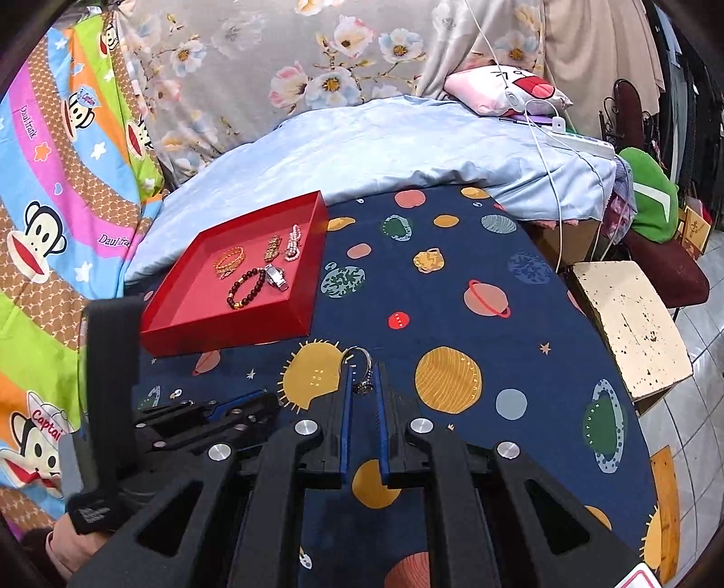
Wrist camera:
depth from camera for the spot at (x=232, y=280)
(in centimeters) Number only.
37.7

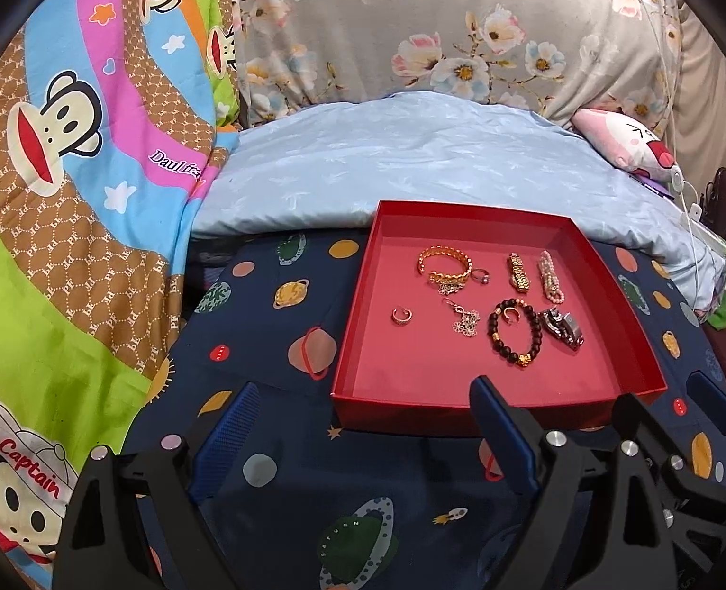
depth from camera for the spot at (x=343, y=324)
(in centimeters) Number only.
25.5

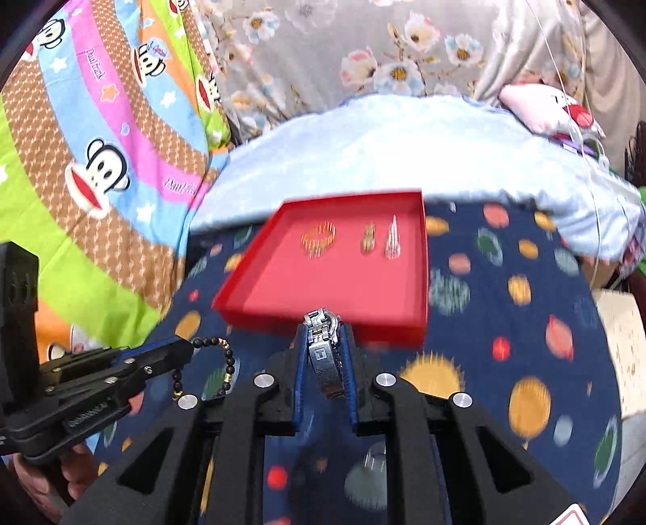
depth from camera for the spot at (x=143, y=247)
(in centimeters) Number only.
47.0

